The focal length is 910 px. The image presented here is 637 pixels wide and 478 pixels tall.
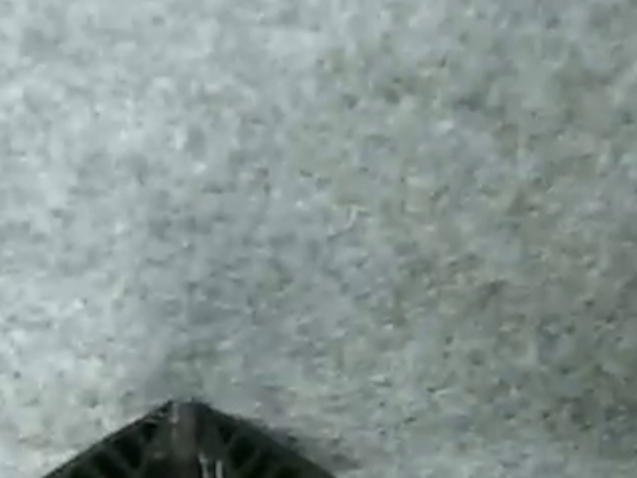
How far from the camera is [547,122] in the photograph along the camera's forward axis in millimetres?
108

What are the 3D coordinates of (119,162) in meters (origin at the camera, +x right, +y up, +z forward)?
(-0.023, 0.009, 0.105)

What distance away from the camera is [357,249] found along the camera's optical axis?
0.363ft

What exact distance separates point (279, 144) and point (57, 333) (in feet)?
0.119

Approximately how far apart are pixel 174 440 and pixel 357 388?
0.94 inches

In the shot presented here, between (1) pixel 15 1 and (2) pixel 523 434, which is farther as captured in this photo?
(2) pixel 523 434

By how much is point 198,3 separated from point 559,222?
0.049 m

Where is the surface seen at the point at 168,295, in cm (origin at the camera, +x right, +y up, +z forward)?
(-1.8, -0.7, 11.1)

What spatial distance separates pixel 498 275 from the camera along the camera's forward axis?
11.3 cm

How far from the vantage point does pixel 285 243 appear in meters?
0.110

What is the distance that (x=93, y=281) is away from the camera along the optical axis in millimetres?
109

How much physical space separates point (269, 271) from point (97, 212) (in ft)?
0.071

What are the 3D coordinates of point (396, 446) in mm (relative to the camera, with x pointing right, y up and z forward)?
(10, -27, 119)

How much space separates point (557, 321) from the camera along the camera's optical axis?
115mm

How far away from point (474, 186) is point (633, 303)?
0.082 feet

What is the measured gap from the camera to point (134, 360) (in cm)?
11.3

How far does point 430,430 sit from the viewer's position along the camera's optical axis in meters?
0.119

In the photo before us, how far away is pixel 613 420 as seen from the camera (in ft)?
0.395
